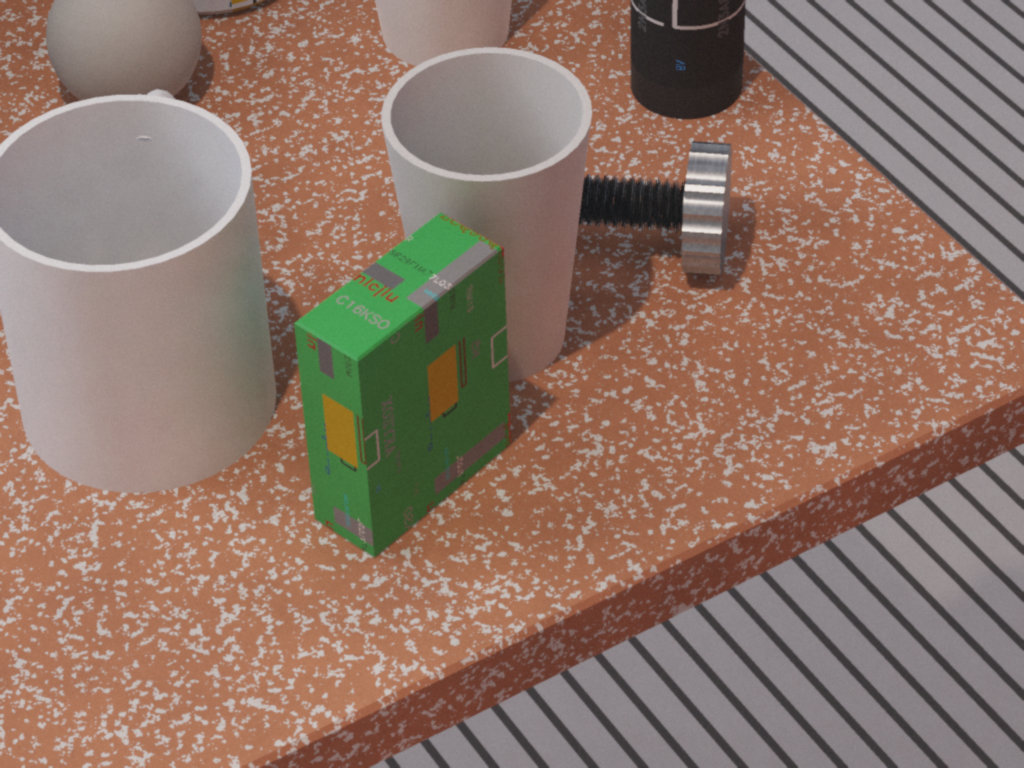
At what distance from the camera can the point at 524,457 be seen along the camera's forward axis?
1041 mm

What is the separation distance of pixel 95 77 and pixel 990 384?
0.357 meters

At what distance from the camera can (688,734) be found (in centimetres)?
202.9

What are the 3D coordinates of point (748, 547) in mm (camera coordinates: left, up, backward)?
(-80, -56, -1023)

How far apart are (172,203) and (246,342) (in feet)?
0.224

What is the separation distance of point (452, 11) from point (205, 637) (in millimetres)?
304

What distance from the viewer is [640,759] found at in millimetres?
2015

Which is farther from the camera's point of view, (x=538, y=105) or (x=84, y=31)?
(x=84, y=31)

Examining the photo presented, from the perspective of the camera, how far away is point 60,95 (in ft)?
3.905

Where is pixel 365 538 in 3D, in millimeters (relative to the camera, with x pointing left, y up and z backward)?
(49, -52, -1005)

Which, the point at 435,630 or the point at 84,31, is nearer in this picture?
the point at 435,630

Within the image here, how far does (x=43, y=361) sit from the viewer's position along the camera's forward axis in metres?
1.001

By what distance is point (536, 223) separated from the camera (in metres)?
1.009

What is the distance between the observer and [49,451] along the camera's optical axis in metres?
1.036

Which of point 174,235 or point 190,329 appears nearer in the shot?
point 190,329

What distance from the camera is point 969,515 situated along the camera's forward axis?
7.106 ft

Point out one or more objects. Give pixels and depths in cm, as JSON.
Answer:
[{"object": "cup", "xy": [513, 210], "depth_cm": 100.0}, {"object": "bolt", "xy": [672, 205], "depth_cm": 108.8}]

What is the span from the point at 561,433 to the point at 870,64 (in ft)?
5.068
